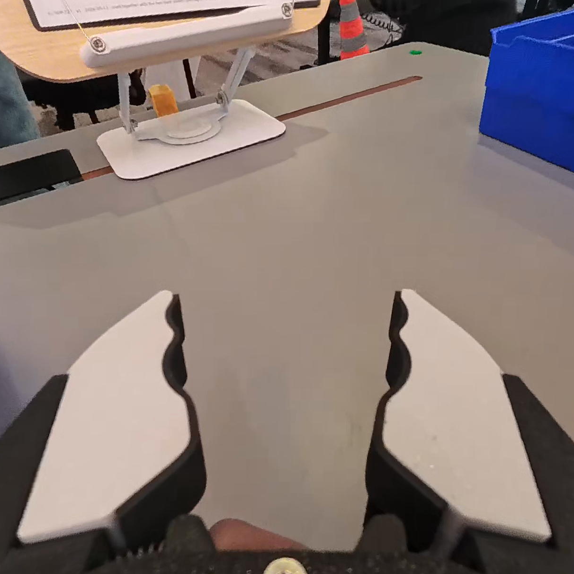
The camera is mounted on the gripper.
pixel (0, 120) depth estimate (cm): 91.4
pixel (350, 285) range from camera (cm): 30.0
distance from pixel (67, 181) to pixel (0, 120) (cm): 63.4
